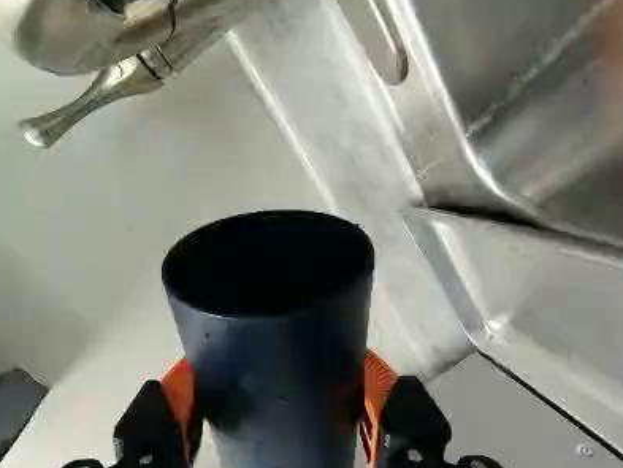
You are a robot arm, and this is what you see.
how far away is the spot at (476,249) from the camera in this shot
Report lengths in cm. ~41.8 cm
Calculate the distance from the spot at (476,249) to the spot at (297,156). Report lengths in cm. ~21.9 cm
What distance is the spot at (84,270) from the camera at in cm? ~42.9 cm
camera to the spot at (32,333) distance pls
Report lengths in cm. ~42.6 cm
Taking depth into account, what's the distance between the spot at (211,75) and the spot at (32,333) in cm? ~37.1 cm
